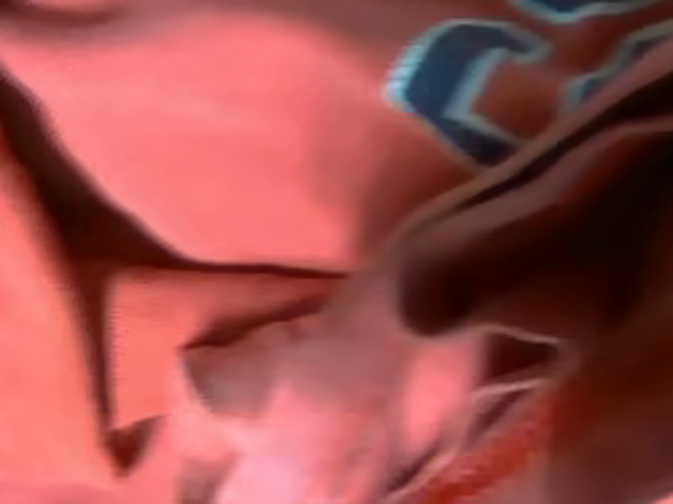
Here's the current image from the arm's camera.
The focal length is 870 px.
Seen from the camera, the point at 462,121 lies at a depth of 116mm.
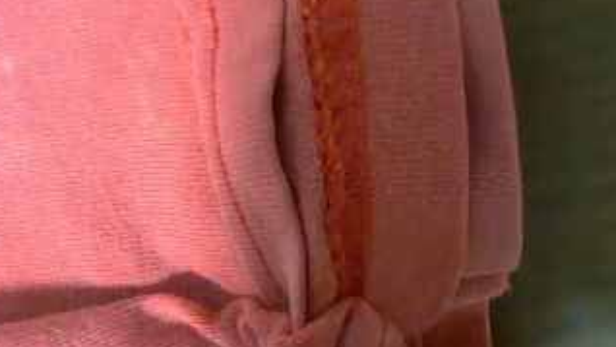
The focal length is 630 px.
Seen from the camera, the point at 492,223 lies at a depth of 83mm.
